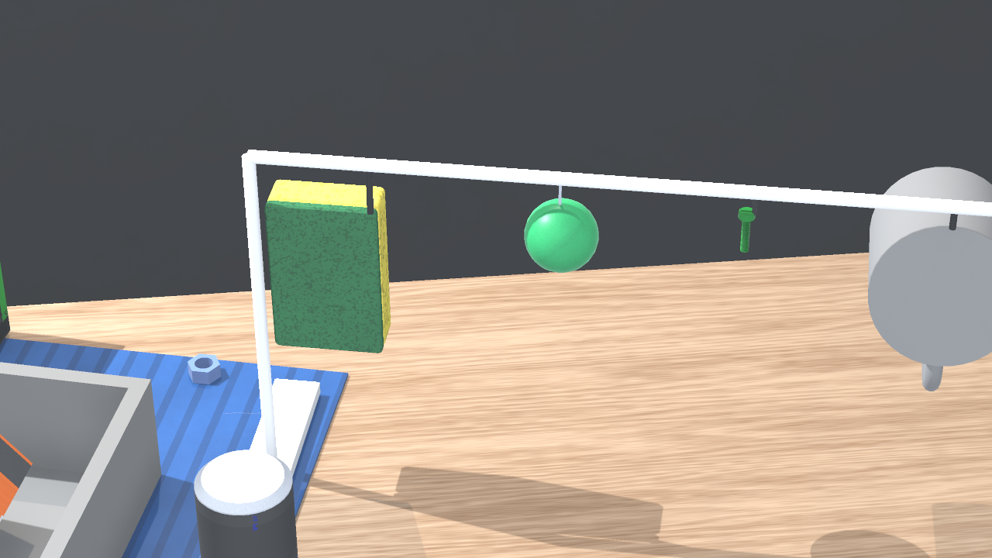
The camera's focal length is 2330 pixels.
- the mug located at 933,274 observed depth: 1.31 metres
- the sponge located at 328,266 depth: 1.37 metres
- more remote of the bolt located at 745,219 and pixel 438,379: pixel 438,379
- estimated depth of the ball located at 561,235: 1.32 metres
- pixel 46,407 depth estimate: 1.44 metres
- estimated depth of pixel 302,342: 1.41 metres
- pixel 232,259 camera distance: 1.92 metres
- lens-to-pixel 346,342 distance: 1.40 metres
